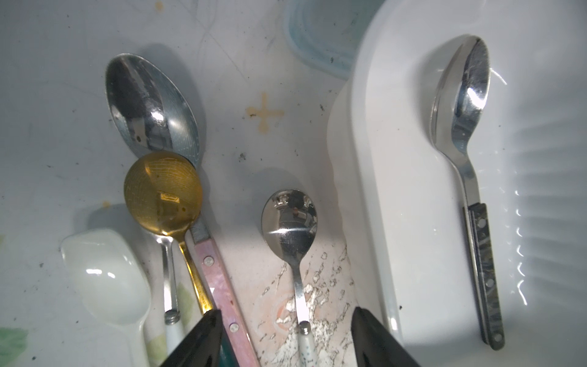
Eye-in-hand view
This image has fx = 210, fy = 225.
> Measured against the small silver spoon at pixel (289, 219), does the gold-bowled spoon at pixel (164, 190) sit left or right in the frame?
left
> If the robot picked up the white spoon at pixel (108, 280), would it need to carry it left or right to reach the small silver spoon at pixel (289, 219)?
right
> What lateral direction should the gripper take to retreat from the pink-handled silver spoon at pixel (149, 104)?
right
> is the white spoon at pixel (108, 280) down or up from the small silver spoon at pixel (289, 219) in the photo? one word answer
down
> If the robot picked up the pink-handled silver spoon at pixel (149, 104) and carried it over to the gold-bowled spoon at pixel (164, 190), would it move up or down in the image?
down
